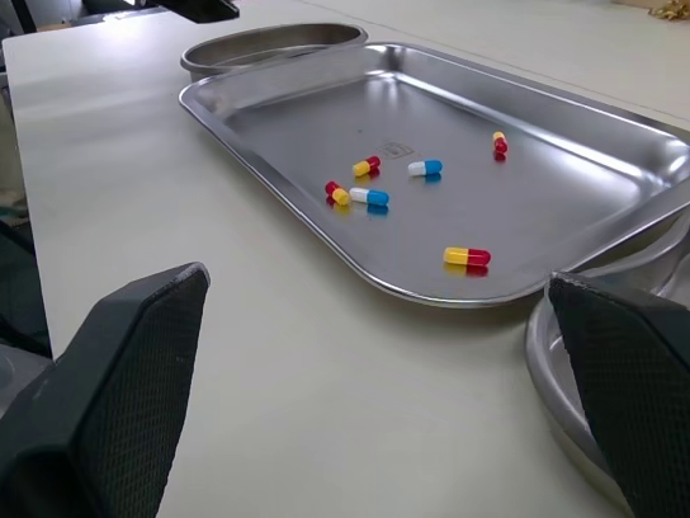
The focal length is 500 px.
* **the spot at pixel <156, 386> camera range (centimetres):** 7
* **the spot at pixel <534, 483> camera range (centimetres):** 14
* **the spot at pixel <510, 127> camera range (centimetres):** 34
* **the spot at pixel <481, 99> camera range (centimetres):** 37
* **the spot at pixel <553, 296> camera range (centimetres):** 10
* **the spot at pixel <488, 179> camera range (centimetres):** 29
